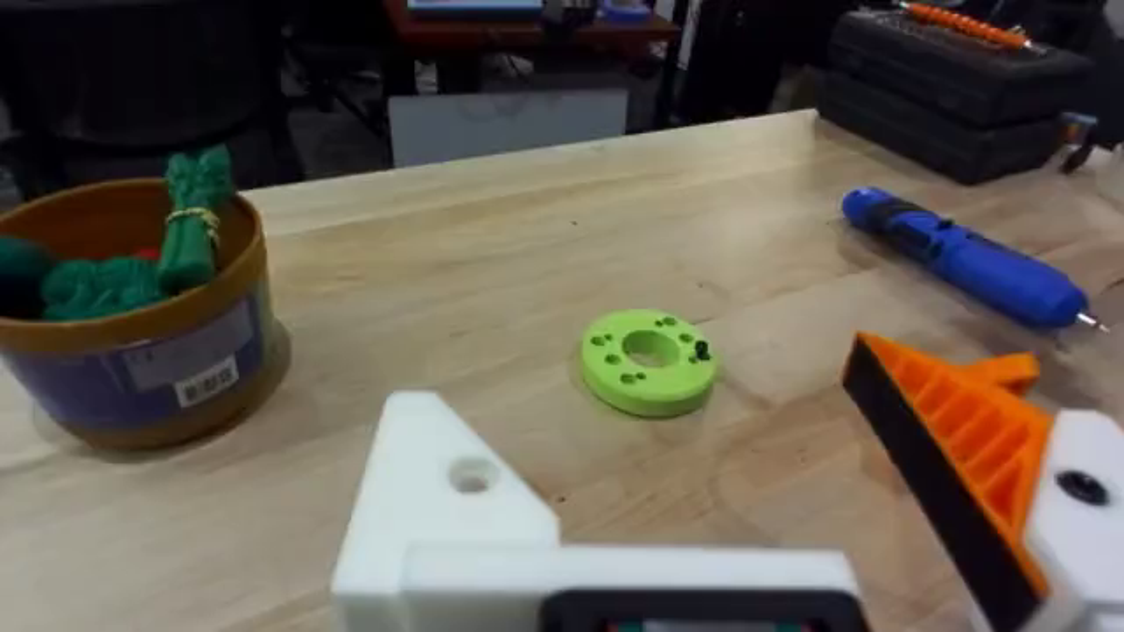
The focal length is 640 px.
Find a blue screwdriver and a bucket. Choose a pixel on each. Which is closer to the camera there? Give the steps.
Blue screwdriver: at (966, 262), depth ≈ 51.9 cm
Bucket: at (143, 343), depth ≈ 29.8 cm
Compare the depths: 29.8 < 51.9
Answer: bucket
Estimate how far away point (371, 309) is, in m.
0.461
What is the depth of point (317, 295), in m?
0.469
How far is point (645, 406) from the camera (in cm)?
38.9
